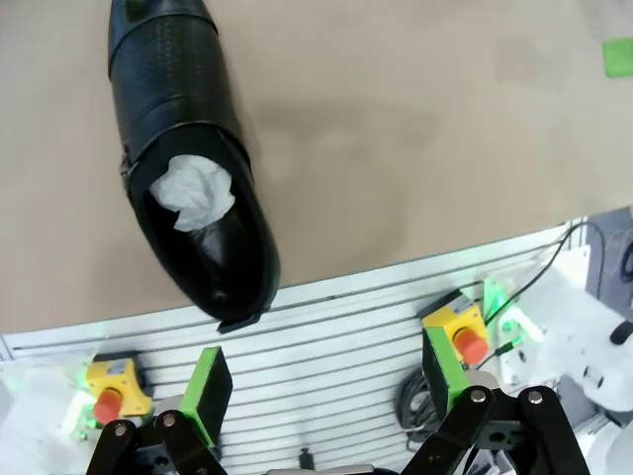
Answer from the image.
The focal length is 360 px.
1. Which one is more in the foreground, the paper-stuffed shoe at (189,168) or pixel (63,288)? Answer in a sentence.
In the depth comparison of the paper-stuffed shoe at (189,168) and pixel (63,288), the closer one is the paper-stuffed shoe at (189,168).
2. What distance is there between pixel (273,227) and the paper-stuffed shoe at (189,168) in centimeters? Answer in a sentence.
The distance separating pixel (273,227) and the paper-stuffed shoe at (189,168) is roughly 10.0 cm.
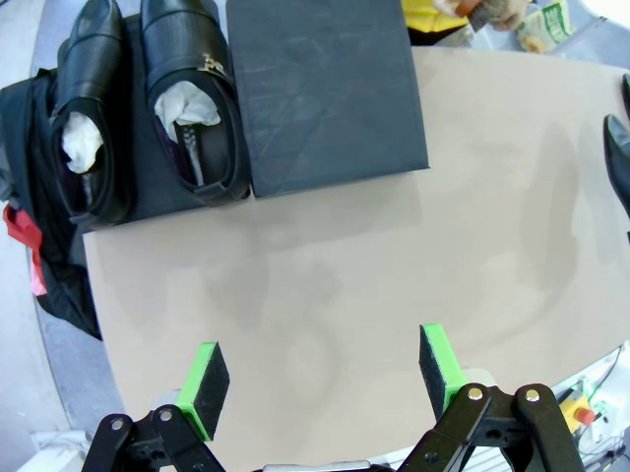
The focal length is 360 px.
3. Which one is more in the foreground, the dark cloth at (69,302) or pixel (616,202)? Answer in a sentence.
In the depth comparison of the dark cloth at (69,302) and pixel (616,202), the closer one is pixel (616,202).
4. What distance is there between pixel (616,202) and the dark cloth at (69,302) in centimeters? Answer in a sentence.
The distance separating pixel (616,202) and the dark cloth at (69,302) is roughly 128.6 cm.
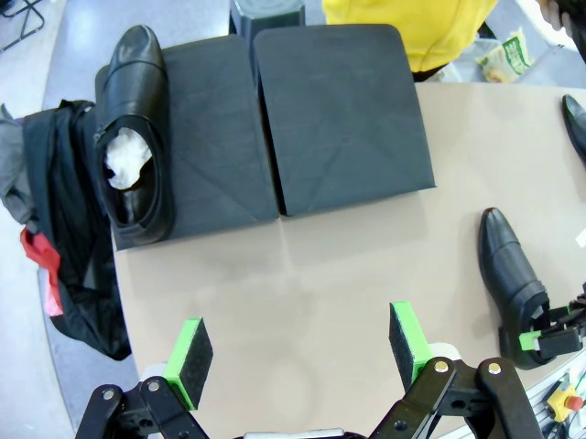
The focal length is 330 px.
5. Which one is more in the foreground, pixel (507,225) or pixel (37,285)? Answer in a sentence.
In the depth comparison of pixel (507,225) and pixel (37,285), the closer one is pixel (507,225).
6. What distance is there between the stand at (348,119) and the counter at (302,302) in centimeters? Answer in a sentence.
The distance separating the stand at (348,119) and the counter at (302,302) is roughly 25.5 cm.
